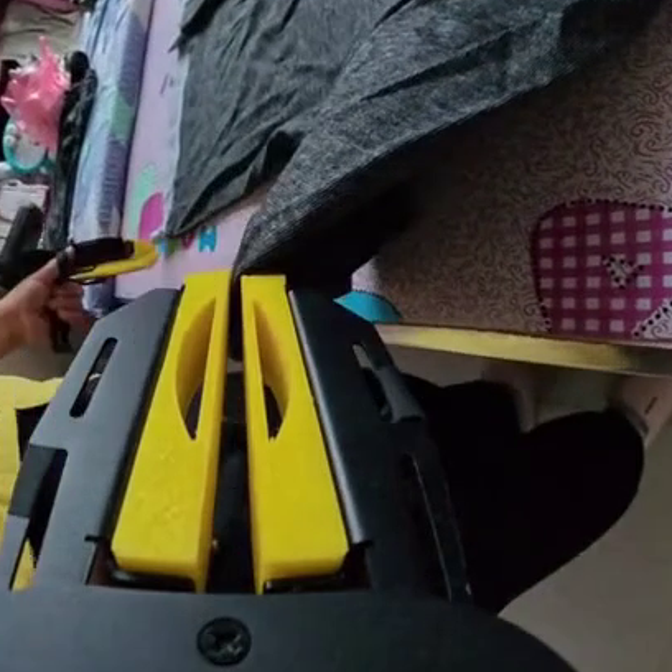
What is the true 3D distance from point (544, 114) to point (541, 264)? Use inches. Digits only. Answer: 2.8
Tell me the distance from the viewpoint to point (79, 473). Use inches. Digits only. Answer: 2.5
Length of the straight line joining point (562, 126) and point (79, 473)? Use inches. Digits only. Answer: 8.9
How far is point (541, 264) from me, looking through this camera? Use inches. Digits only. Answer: 8.2
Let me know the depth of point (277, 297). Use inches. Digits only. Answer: 4.3
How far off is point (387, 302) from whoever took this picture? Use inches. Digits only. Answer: 11.1
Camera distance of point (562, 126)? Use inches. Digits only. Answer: 7.6
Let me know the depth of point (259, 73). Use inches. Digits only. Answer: 15.1
